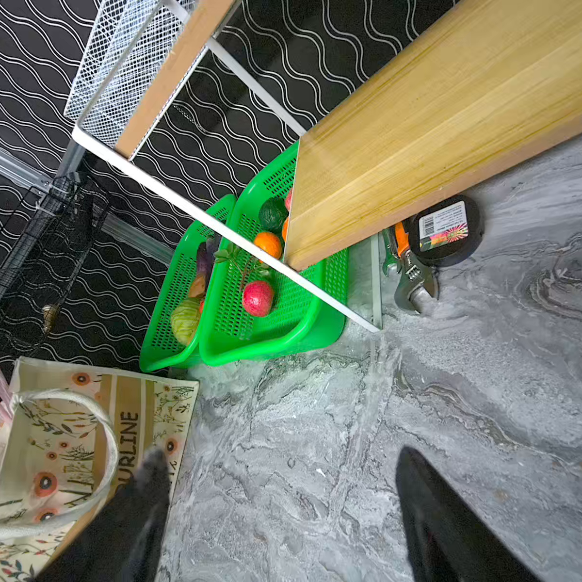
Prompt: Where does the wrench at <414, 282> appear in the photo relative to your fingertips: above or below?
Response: above

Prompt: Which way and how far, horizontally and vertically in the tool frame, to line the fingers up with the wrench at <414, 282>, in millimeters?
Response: 160 to the right; 85 down

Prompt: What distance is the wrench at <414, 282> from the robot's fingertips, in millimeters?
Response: 335

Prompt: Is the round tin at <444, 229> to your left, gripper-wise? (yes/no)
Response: no

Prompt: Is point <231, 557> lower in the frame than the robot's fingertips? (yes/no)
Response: yes

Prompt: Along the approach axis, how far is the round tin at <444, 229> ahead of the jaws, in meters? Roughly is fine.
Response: 0.30

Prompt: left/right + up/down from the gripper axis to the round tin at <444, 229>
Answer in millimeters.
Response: 190 to the right; 30 down

